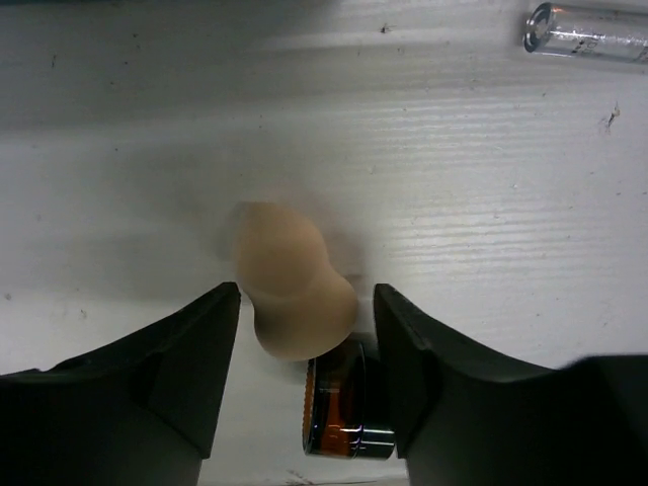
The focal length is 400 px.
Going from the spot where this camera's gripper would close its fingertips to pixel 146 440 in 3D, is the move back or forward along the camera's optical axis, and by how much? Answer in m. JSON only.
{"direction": "back", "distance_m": 0.078}

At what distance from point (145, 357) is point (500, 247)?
13.8 cm

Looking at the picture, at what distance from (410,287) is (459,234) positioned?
0.030m

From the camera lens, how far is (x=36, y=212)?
15.3 cm

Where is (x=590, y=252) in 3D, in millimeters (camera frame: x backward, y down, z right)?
(-163, 2, 110)

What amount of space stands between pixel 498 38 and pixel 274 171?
0.090 m

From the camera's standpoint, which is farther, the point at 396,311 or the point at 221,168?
the point at 221,168

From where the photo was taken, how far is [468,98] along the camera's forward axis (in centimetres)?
13.9

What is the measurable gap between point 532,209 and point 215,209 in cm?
12.4

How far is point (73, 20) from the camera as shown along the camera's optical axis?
0.423ft

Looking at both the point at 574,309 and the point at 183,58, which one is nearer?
the point at 183,58

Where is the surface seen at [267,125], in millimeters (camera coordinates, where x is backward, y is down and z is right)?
(-142, -44, -21)

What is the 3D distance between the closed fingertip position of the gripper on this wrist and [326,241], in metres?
0.022

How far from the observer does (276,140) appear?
144 mm

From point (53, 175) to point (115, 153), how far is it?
27mm

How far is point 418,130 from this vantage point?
144mm

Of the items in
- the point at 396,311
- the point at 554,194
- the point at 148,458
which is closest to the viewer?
the point at 148,458

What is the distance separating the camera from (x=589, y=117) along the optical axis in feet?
0.467

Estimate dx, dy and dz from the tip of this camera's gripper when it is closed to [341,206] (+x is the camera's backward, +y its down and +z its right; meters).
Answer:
(-0.004, -0.033, 0.012)

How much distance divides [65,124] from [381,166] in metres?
0.116

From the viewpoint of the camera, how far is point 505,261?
0.538 feet

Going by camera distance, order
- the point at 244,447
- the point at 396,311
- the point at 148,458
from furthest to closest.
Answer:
the point at 244,447
the point at 396,311
the point at 148,458

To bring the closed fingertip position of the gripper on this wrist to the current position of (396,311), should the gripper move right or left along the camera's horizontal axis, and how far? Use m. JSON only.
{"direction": "right", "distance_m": 0.025}

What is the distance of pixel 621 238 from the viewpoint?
0.161 meters

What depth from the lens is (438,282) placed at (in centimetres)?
16.7

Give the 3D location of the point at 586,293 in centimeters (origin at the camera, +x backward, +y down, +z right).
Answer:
(-17.0, 1.9, 11.3)

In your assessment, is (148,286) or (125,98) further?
(148,286)
